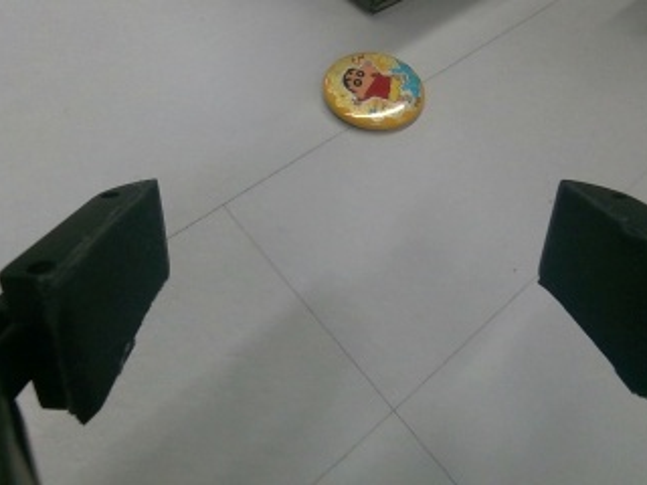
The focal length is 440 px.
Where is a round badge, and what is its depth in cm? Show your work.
Position in the image: (373, 85)
Opposite edges: (324, 90), (423, 90)
Apparent size = 423 - 324 = 99 px
Actual size ≈ 4.2 cm
Distance from the camera = focal length · actual size / apparent size = 440 · 4.2 / 99 = 18.7 cm
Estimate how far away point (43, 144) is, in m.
0.173
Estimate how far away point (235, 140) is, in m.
0.176
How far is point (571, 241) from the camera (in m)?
0.082
